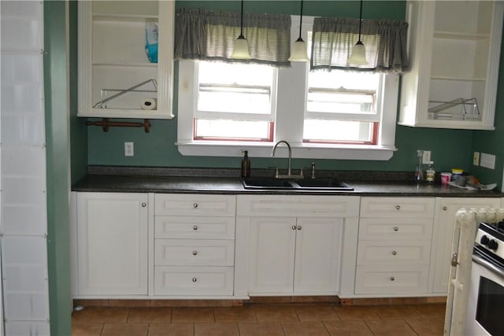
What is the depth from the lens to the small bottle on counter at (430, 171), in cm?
406.2
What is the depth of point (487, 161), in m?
3.923
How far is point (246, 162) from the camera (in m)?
3.898
